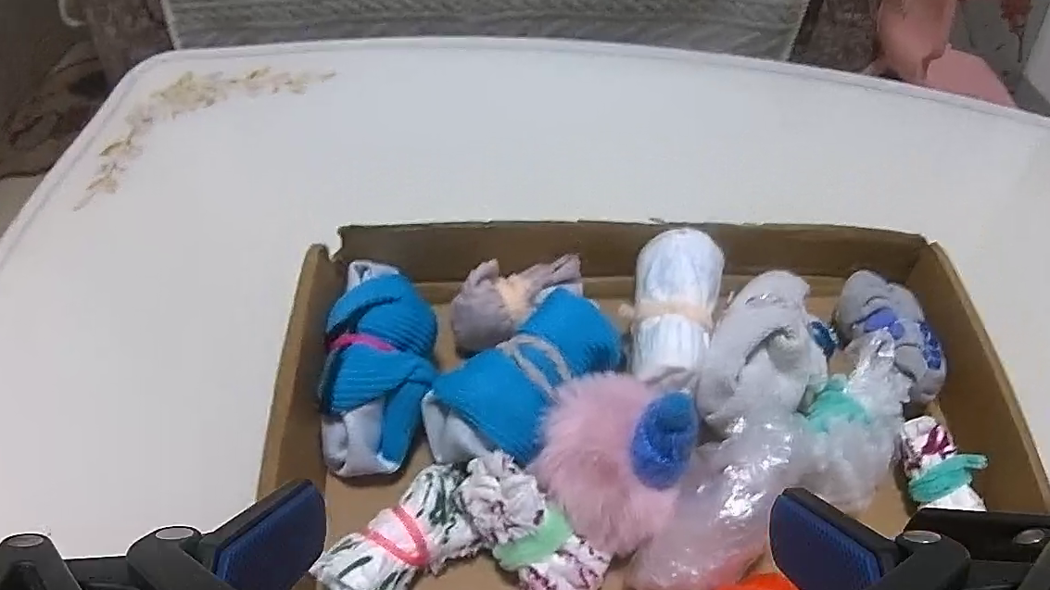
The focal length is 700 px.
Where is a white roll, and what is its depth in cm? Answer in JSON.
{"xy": [681, 300], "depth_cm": 27.5}
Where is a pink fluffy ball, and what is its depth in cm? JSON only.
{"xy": [602, 448], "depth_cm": 24.2}
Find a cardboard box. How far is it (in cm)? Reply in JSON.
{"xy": [621, 242], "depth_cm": 31.9}
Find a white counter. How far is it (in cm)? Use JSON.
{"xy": [93, 300], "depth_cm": 34.1}
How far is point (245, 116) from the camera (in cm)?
44.3
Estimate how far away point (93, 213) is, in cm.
38.5
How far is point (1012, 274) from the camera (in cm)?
38.9
